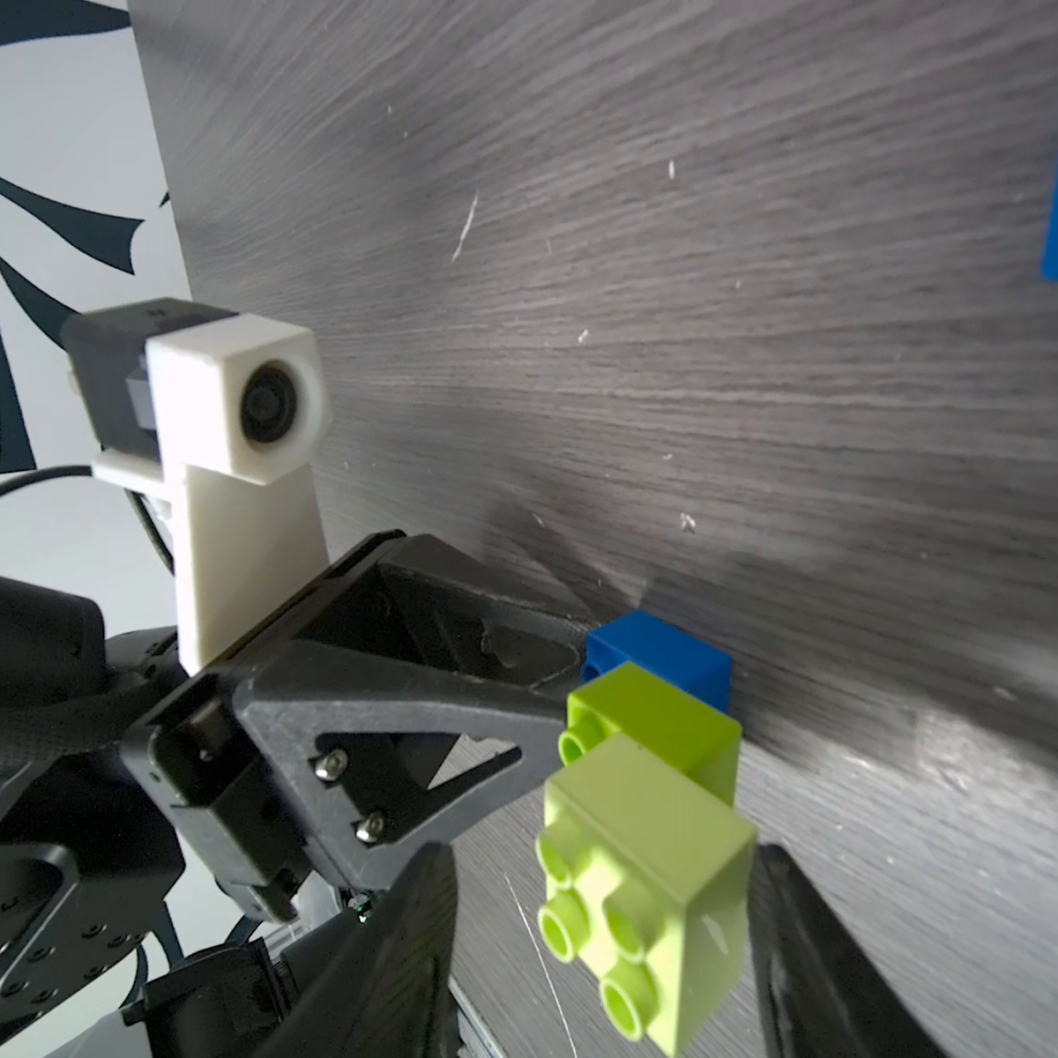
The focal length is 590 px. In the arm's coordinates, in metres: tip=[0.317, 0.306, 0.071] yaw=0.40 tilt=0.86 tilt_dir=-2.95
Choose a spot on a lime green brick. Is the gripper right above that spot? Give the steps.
Lime green brick: pixel (647, 850)
Spot straight below the gripper: (621, 871)
Gap right in the image ≈ 0.003 m
Gap up in the image ≈ 0.005 m
Image right, in the arm's axes = (cos(yaw), sin(yaw)) = (cos(0.40), sin(0.40)) = (0.921, 0.389)
Image up, in the arm's axes = (-sin(yaw), cos(yaw)) = (-0.389, 0.921)
Move = gap right × image right + gap up × image up = 0.003 × (0.921, 0.389) + 0.005 × (-0.389, 0.921) = (0.001, 0.006) m
Target = tip + move = (0.317, 0.306) + (0.001, 0.006) = (0.318, 0.312) m
Distance to move = √(0.001² + 0.006²) = 0.006 m
Lined up (within 0.02 m)? 0.006 < 0.02, so yes
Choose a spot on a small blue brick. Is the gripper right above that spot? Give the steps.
Small blue brick: pixel (641, 641)
Spot straight below the gripper: (621, 871)
Gap right in the image ≈ -0.041 m, ignoring height (the point only appears right of the landing spot because of the viewpoint)
Gap up in the image ≈ 0.008 m
Image right, in the arm's axes = (cos(yaw), sin(yaw)) = (cos(0.40), sin(0.40)) = (0.921, 0.389)
Image up, in the arm's axes = (-sin(yaw), cos(yaw)) = (-0.389, 0.921)
Move = gap right × image right + gap up × image up = -0.041 × (0.921, 0.389) + 0.008 × (-0.389, 0.921) = (-0.041, -0.009) m
Target = tip + move = (0.317, 0.306) + (-0.041, -0.009) = (0.276, 0.297) m
Distance to move = √((-0.041)² + (-0.009)²) = 0.042 m
Lined up (within 0.02 m)? 0.042 ≥ 0.02, so no
